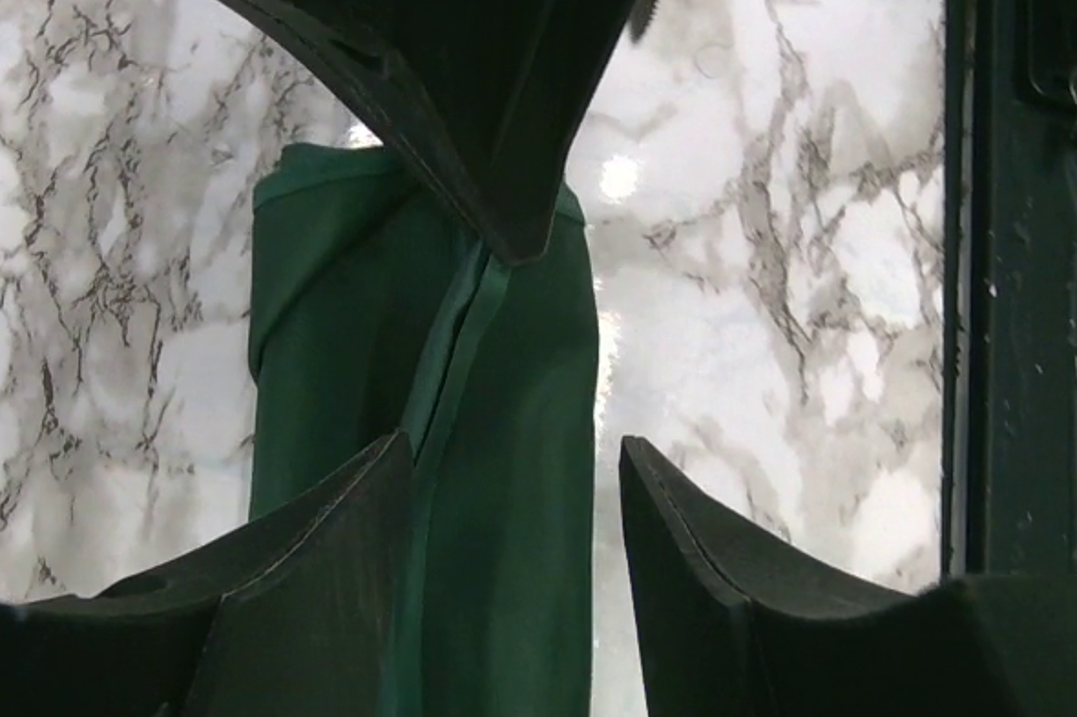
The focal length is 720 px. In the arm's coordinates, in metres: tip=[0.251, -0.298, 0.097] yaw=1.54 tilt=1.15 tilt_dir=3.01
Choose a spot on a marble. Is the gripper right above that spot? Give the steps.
Marble: at (756, 159)
Going straight down, the gripper lands at: (476, 484)
Gap right in the image ≈ 0.108 m
Gap up in the image ≈ 0.130 m
Image right, in the arm's axes = (cos(yaw), sin(yaw)) = (cos(1.54), sin(1.54)) = (0.031, 1.000)
Image up, in the arm's axes = (-sin(yaw), cos(yaw)) = (-1.000, 0.031)
Move = gap right × image right + gap up × image up = 0.108 × (0.031, 1.000) + 0.130 × (-1.000, 0.031) = (-0.127, 0.112) m
New position = tip + move = (0.251, -0.298) + (-0.127, 0.112) = (0.124, -0.186) m
Distance to move = √((-0.127)² + 0.112²) = 0.169 m
Lined up (within 0.02 m)? 0.169 ≥ 0.02, so no
